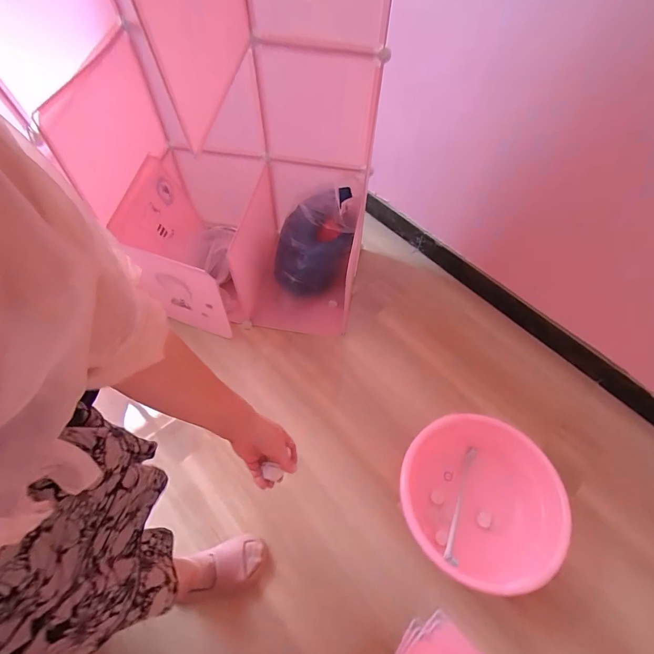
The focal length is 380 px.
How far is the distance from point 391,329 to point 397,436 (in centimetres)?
44.4

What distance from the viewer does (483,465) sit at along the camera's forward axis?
105.9 centimetres

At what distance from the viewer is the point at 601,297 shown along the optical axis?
1402mm

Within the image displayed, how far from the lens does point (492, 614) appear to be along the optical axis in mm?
897

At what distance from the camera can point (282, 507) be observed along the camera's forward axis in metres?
1.031

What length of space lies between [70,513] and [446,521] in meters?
0.938

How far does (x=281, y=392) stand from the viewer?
3.937 feet

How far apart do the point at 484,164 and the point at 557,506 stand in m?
0.903

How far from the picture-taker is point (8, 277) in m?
0.207

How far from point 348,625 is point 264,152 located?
1.402 m

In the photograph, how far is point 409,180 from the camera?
135.0 cm

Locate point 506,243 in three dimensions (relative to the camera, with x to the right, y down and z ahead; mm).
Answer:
(620, -289, 1303)

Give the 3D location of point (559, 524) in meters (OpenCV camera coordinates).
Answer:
(0.554, 0.470, 0.895)

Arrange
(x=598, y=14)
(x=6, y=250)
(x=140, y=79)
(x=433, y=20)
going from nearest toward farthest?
1. (x=6, y=250)
2. (x=598, y=14)
3. (x=433, y=20)
4. (x=140, y=79)

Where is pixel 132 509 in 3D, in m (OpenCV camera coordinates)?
(-0.283, 0.265, 0.547)

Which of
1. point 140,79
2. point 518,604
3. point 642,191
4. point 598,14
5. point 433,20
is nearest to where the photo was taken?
point 598,14

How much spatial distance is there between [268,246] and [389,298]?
542 millimetres

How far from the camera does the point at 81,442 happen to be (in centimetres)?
42.5

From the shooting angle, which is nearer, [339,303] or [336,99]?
[336,99]

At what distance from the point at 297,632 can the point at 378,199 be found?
55.99 inches

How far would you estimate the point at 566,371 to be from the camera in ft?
4.199

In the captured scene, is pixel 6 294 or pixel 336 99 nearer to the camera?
pixel 6 294

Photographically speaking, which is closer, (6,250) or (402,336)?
(6,250)
